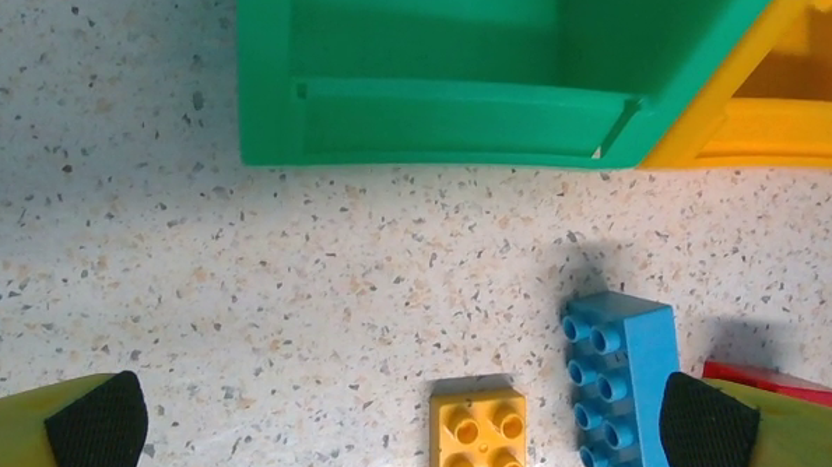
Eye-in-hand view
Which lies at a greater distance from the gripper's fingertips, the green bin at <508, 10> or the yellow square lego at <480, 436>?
green bin
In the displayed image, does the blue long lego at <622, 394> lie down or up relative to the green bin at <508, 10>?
down
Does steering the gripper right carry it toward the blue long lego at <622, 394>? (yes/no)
yes
